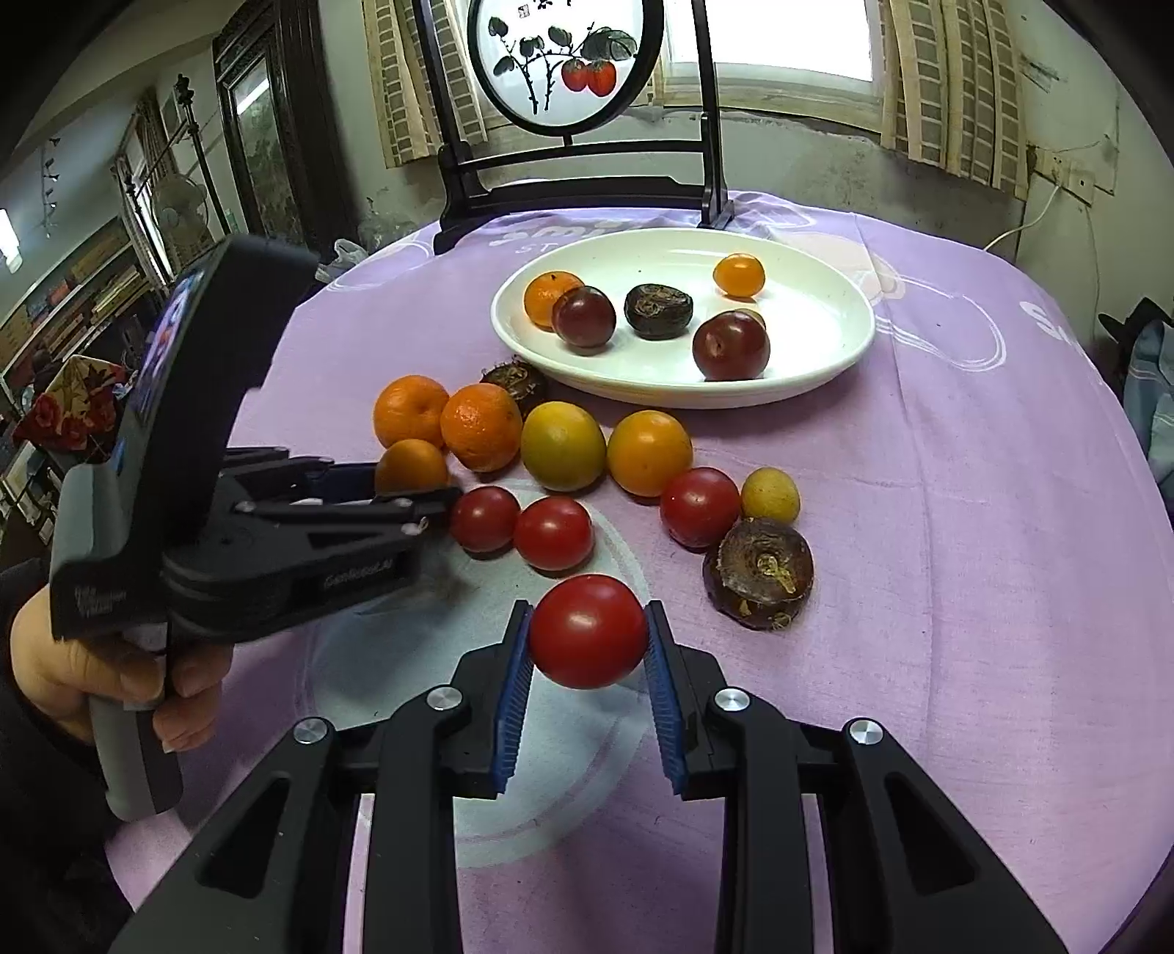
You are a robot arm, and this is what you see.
the on-screen vertical direction for getting the purple cloth seen at (943, 574) to the white oval plate seen at (821, 323) is up
The direction the purple cloth seen at (943, 574) must move sideways to be horizontally centred in the image is left.
If the robot picked up the purple cloth seen at (943, 574), it would carry it to the red tomato seen at (588, 627) by moving it to the left in the frame.
